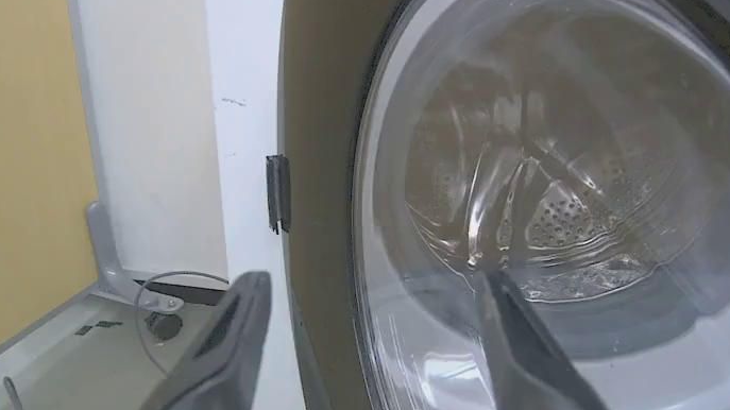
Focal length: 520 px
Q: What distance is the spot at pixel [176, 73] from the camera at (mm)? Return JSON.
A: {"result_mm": 997}
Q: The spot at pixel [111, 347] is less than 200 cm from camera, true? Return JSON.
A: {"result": true}
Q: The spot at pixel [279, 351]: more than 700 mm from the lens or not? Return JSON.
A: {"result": false}
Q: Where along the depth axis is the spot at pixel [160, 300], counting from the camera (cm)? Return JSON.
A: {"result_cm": 108.7}
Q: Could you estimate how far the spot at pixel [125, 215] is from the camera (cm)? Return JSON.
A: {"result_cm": 111.8}
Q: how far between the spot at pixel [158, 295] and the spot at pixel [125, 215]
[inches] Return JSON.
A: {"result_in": 7.3}
